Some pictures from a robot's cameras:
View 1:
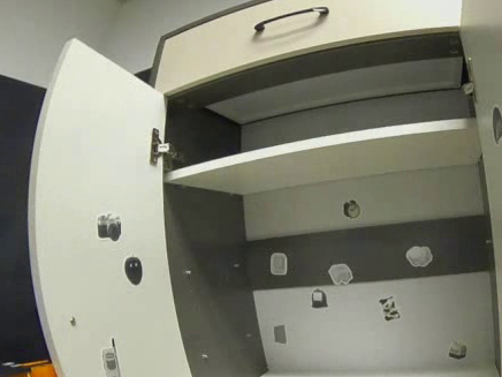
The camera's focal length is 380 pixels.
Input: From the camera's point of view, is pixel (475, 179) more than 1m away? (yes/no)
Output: No.
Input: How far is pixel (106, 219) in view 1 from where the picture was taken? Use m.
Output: About 0.437m from the camera.
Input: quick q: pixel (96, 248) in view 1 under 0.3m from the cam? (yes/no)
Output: No.
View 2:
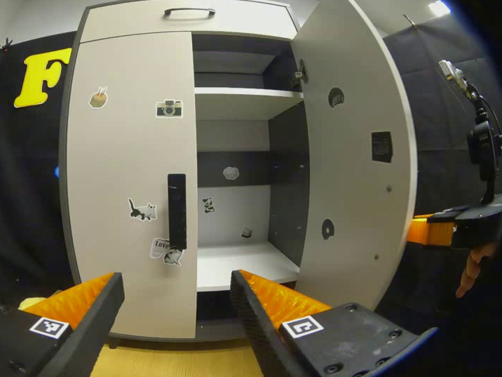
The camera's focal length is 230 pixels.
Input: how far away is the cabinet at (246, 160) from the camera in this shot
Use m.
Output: Approximately 0.721m.
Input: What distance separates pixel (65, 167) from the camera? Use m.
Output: Close to 0.307m.
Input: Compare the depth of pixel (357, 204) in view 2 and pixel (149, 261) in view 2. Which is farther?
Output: Pixel (149, 261) in view 2 is the farther one.
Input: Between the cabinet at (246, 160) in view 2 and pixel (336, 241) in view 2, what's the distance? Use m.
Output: They're about 0.445m apart.
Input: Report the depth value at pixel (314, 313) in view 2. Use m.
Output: That's 0.095m.
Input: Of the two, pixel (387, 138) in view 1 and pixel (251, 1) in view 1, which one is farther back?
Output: Pixel (251, 1) in view 1 is further away.
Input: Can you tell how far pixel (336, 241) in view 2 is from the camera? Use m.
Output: Maybe 0.363m.
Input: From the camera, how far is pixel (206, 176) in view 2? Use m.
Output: 0.695m or so.
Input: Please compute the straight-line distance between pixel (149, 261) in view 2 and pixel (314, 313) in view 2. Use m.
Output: Somewhere around 0.376m.
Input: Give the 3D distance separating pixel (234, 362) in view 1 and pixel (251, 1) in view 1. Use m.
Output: ~0.724m
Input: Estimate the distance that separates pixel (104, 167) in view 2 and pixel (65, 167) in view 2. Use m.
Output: 0.084m or so.
